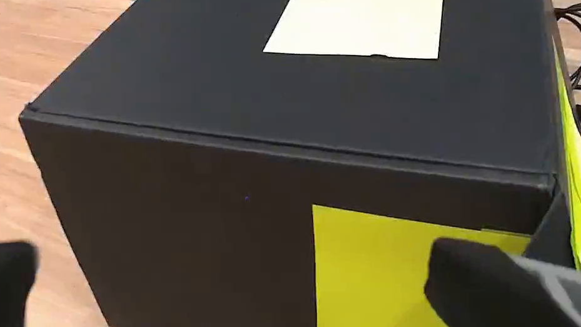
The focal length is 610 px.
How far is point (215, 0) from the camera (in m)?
0.325
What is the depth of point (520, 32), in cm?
25.8
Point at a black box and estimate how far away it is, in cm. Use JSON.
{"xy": [215, 172], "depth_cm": 23.1}
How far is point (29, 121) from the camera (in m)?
0.253
